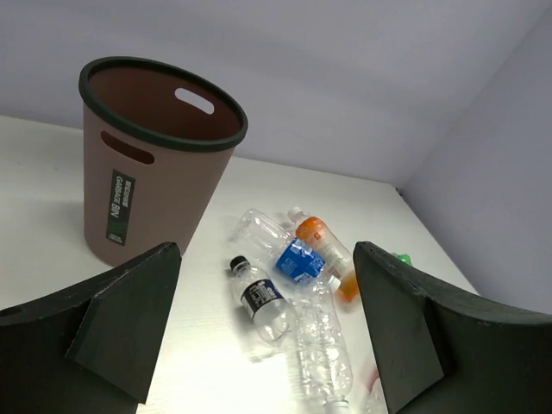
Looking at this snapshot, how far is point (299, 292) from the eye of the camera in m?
0.591

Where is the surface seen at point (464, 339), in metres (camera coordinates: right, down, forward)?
(0.035, 0.024, 0.062)

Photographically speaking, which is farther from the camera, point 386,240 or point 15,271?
point 386,240

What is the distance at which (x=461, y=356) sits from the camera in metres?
0.064

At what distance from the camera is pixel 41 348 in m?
0.064

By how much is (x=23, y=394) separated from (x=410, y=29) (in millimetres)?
880

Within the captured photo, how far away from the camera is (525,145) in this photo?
32.28 inches

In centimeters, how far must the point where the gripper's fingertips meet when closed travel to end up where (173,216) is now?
29.8

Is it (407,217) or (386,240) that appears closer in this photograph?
(386,240)

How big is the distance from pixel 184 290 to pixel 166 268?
1.278ft

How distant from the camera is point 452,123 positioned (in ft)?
3.237

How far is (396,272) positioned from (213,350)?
1.336 feet

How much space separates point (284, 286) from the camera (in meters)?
0.587

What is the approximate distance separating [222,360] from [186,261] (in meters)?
0.166

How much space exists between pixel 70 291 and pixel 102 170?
31.4cm

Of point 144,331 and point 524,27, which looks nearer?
point 144,331

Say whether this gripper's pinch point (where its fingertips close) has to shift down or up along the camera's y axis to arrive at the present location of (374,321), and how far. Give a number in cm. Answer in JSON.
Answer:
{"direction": "down", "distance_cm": 2.3}

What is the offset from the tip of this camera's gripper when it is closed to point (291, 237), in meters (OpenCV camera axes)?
(0.030, 0.034, 0.508)

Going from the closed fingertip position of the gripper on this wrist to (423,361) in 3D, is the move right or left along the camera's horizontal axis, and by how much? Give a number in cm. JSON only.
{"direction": "right", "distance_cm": 4.1}

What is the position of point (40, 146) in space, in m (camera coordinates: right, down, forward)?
(-0.420, -0.116, 0.588)

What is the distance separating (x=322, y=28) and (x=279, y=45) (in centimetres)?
9.3

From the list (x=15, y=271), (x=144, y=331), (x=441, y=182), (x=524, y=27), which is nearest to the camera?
(x=144, y=331)

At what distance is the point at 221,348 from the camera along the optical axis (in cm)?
45.9

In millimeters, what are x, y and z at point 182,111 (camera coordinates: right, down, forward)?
(-140, -146, 491)

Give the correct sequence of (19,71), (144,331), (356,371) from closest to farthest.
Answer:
1. (144,331)
2. (356,371)
3. (19,71)

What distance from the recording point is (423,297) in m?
0.083

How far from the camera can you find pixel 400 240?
861 mm
